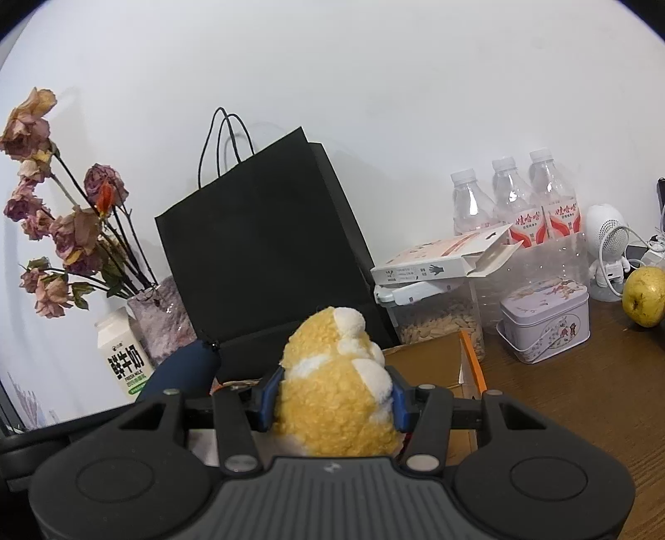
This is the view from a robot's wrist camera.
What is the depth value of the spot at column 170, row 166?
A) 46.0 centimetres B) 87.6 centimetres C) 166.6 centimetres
A
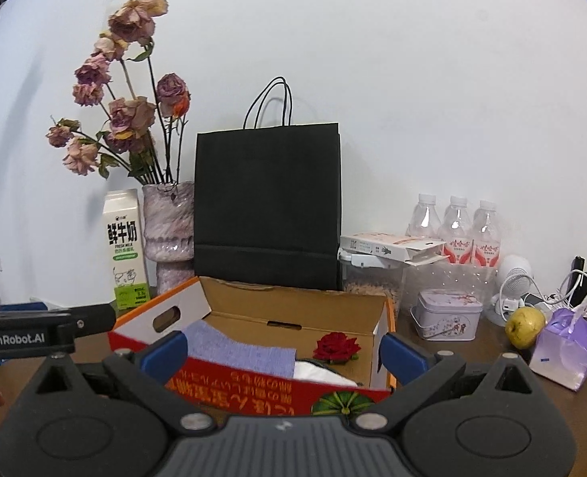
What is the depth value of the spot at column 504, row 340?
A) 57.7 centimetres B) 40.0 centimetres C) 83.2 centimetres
B
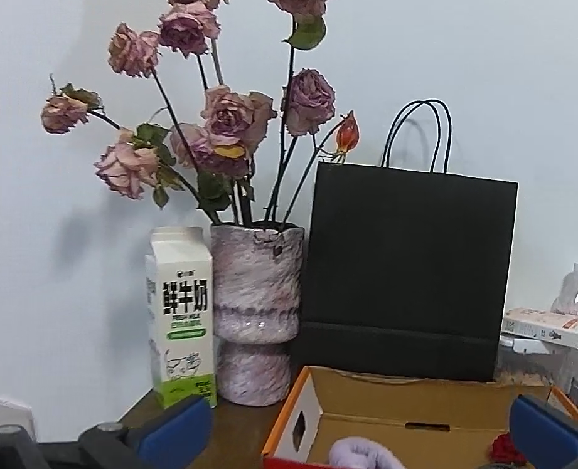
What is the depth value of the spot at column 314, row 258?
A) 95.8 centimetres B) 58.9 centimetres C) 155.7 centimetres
B
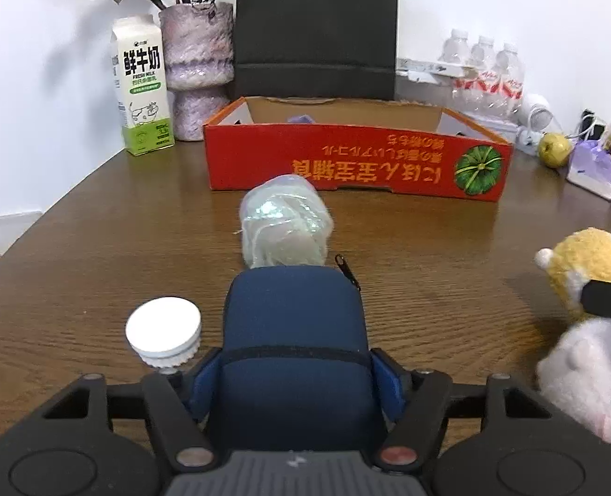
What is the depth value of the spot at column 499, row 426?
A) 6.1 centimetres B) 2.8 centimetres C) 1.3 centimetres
A
